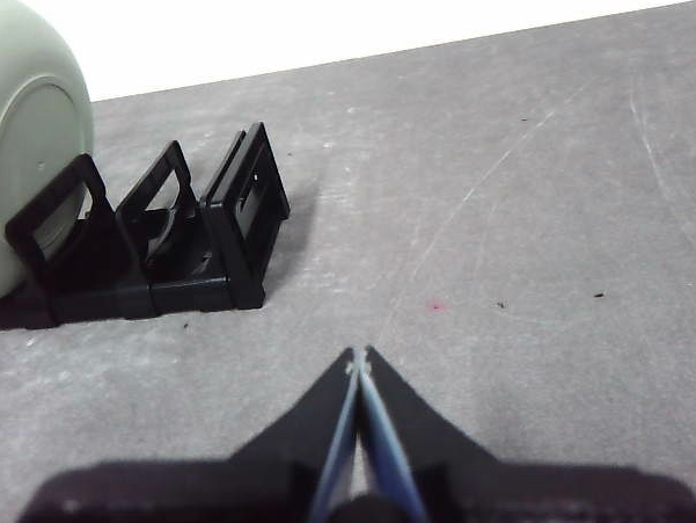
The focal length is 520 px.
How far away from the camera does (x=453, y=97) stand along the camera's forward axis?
556 mm

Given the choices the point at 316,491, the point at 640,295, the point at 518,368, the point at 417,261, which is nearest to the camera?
the point at 316,491

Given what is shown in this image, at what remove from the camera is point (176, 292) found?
1.120ft

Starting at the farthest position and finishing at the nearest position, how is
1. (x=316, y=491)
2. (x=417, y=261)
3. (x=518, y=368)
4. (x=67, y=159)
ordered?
(x=67, y=159) → (x=417, y=261) → (x=518, y=368) → (x=316, y=491)

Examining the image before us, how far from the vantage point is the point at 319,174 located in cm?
47.2

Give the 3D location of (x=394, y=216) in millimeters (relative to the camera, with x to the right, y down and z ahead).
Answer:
(35, -34, 392)

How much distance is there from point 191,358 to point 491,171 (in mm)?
267

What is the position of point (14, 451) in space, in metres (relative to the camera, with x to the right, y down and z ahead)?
(-0.175, 0.100, 0.280)

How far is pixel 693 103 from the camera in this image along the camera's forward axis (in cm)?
44.0

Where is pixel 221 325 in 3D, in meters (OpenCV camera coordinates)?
(-0.080, 0.040, 0.332)

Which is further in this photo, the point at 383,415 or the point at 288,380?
the point at 288,380

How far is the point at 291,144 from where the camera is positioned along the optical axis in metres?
0.541

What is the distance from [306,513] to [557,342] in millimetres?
229

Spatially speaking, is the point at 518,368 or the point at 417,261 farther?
the point at 417,261

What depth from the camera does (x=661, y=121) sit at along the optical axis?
0.427m

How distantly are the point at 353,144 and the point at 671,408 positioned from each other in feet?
1.191

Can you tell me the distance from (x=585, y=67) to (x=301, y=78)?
35.4cm

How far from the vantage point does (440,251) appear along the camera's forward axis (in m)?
0.348

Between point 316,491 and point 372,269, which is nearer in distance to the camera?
point 316,491

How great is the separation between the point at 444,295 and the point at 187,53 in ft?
2.037

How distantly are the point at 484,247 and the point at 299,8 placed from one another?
52.6 centimetres

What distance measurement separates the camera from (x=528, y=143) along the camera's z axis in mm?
442

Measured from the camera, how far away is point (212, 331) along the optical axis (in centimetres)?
32.8
